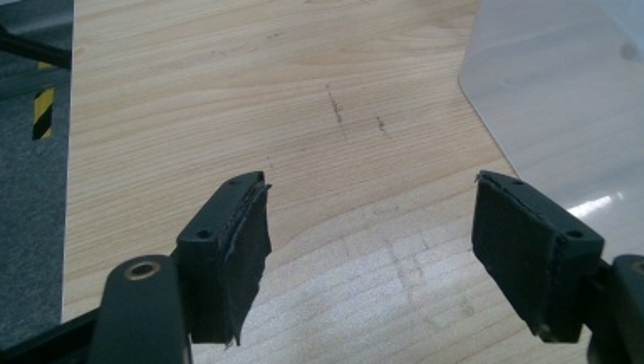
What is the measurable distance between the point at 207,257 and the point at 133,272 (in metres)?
0.013

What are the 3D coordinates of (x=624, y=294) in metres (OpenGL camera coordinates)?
(0.049, -0.018, -0.057)

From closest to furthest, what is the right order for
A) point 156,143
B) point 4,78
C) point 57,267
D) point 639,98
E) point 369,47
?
point 639,98 < point 156,143 < point 369,47 < point 57,267 < point 4,78

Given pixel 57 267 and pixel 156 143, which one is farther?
pixel 57 267

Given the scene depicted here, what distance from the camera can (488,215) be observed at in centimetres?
9.2

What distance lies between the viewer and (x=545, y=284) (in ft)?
0.232

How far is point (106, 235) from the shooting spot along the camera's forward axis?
18.1cm

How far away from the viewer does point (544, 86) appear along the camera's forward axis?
14.5cm

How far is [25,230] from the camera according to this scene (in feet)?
2.854

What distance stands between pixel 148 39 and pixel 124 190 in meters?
0.117

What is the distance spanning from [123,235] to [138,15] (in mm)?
170

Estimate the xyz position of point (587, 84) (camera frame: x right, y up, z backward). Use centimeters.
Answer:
(9.4, 3.4, -12.4)

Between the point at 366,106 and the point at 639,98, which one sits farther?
the point at 366,106

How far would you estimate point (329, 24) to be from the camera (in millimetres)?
243

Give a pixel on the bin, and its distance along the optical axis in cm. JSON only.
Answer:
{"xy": [582, 118], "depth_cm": 13.1}

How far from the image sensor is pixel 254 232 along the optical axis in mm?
91

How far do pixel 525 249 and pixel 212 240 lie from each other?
65 mm

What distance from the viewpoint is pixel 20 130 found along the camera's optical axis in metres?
1.019
